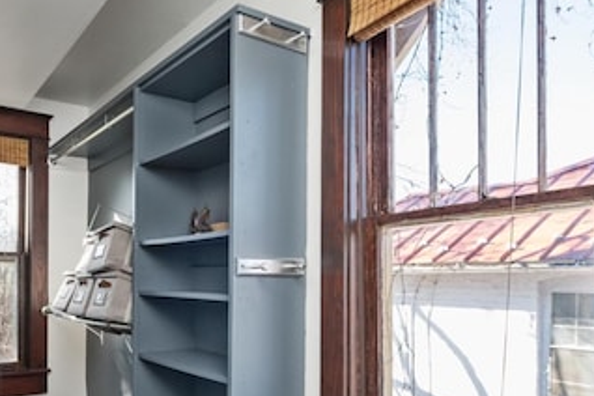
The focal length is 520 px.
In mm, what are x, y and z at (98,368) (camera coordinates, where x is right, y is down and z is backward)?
(-1421, 1215, -3383)

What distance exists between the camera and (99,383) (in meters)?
3.33

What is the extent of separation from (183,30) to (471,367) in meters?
2.24

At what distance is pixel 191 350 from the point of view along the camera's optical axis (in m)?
2.40

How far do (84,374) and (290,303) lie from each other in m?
2.47

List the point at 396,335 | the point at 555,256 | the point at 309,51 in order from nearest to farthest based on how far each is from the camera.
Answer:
the point at 555,256 < the point at 396,335 < the point at 309,51

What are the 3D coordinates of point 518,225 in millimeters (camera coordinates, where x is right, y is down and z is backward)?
(579, 86, -1470)

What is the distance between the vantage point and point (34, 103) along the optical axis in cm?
364

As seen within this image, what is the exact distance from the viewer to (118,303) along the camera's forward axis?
235 centimetres

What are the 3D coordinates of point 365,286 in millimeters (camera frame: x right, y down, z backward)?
(222, 309, -1759)

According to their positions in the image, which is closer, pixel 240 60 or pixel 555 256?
pixel 555 256

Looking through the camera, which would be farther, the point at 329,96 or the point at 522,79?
the point at 329,96

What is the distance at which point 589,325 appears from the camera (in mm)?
1301

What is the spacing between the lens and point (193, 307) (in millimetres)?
2483

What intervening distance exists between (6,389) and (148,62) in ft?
7.74

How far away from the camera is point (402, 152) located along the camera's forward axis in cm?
180

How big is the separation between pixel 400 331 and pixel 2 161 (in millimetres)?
2946

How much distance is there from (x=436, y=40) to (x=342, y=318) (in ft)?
3.04

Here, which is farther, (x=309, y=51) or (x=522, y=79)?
(x=309, y=51)

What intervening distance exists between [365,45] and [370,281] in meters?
0.80

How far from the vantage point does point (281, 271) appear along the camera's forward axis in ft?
5.97

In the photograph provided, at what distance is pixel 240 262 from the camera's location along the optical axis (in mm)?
1726

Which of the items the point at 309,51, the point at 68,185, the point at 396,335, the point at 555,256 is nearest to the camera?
the point at 555,256
